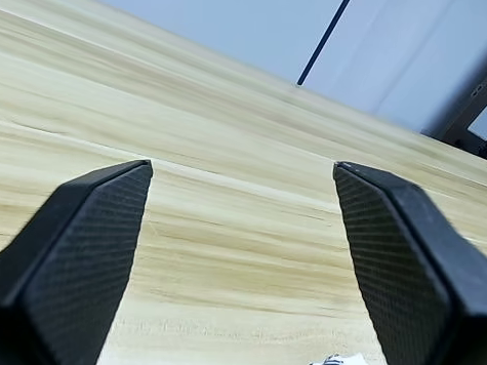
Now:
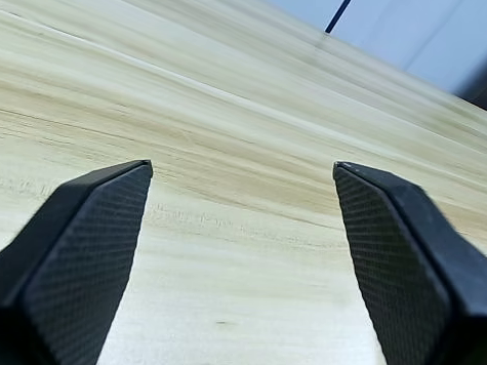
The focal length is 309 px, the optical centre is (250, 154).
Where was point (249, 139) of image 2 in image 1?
[218, 222]
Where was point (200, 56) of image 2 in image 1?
[172, 133]
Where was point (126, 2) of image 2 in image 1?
[101, 84]
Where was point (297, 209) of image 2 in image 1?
[265, 297]
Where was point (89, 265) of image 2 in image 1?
on the gripper
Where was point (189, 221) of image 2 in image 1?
[152, 332]
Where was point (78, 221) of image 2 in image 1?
on the gripper
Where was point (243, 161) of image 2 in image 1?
[211, 249]
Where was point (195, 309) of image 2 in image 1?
out of view
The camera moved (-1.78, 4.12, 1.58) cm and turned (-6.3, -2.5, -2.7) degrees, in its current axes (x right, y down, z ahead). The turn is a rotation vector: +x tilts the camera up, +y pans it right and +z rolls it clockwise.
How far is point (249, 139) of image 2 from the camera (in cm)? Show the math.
In image 1: (218, 222)
Lens distortion: small
Corrected for the turn = (218, 222) rotated by (6.3, 2.5, 2.7) degrees = (230, 186)
Parallax in y = 186 - 139 = 47 px
Pixels from centre = 186 - 154 = 32 px
Depth = (focal length · move down - pixels from centre · move ahead) / parallax = (309 · 4.12 - 32 · 1.58) / 47 = (1273.08 - 50.56) / 47 = 1222.52 / 47 = 26.0 cm
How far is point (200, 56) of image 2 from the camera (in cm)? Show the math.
In image 1: (172, 133)
Lens distortion: small
Corrected for the turn = (172, 133) rotated by (6.3, 2.5, 2.7) degrees = (187, 95)
Parallax in y = 95 - 56 = 39 px
Pixels from centre = 95 - 154 = -59 px
Depth = (focal length · move down - pixels from centre · move ahead) / parallax = (309 · 4.12 - (-59) · 1.58) / 39 = (1273.08 - (-93.22)) / 39 = 1366.3 / 39 = 35.0 cm
